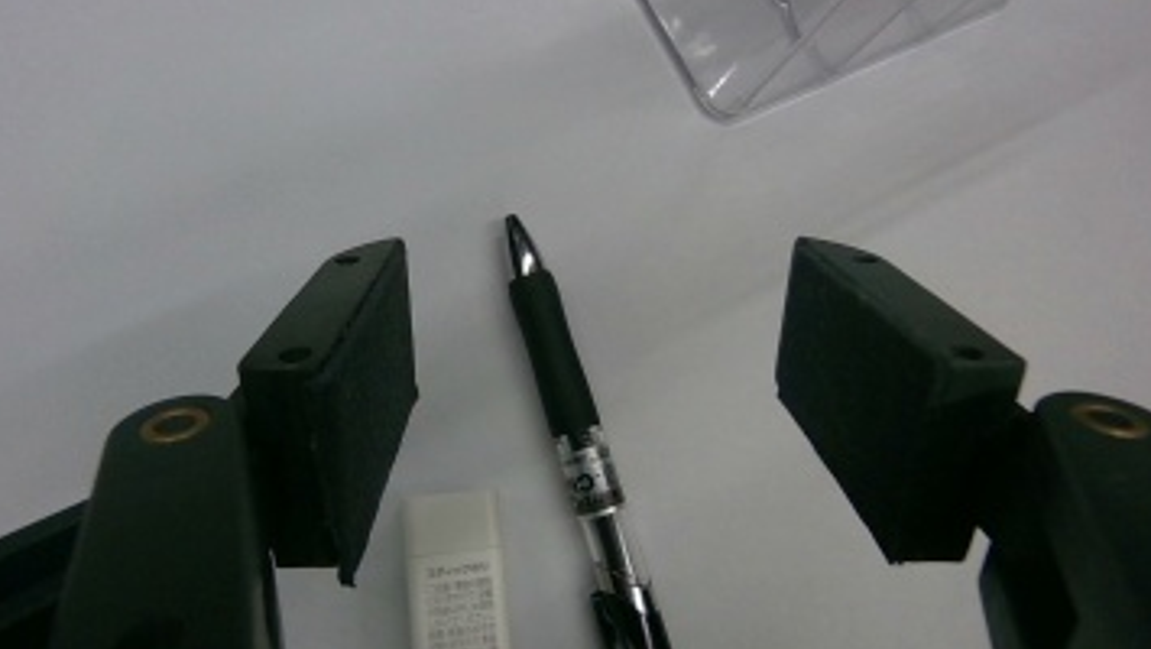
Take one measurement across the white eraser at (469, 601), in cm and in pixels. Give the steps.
Physical size ≈ 1.8 cm
Opposite edges: (411, 605), (505, 599)
Apparent size = √((505 − 411)² + (605 − 599)²) = 94 px
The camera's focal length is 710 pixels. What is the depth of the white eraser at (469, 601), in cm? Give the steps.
Depth = focal length × physical size / apparent size = 710 × 1.8 / 94 = 13.6 cm
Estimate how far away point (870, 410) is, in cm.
8.9
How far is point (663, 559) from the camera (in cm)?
16.9
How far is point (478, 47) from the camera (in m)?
0.19
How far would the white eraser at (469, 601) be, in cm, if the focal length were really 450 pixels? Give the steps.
Depth = focal length × physical size / apparent size = 450 × 1.8 / 94 = 8.6 cm
